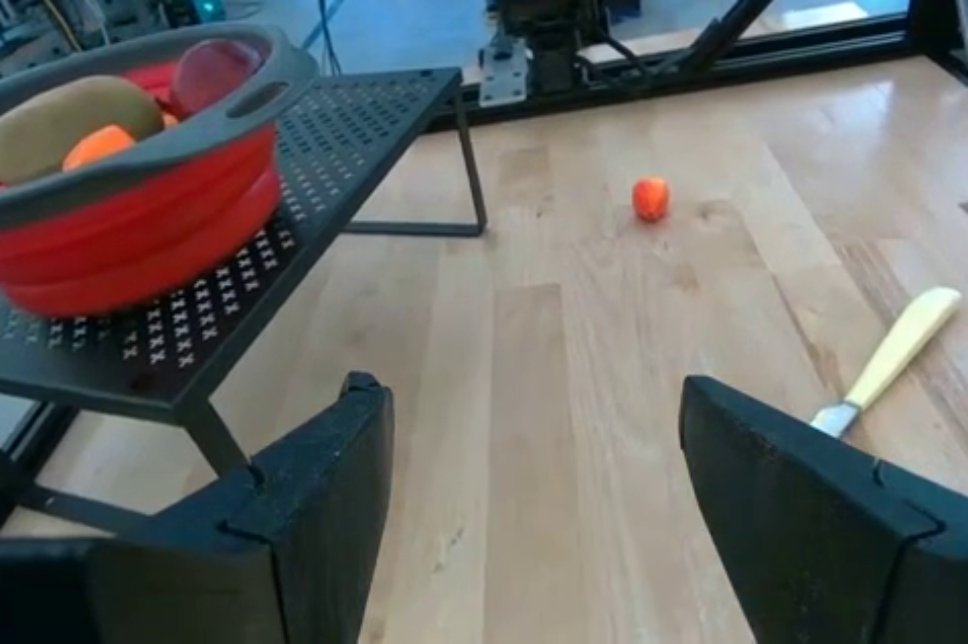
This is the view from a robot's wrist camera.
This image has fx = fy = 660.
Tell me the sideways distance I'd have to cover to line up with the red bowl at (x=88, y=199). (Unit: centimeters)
14.9 left
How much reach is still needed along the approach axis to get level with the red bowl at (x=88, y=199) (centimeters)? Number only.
13.2
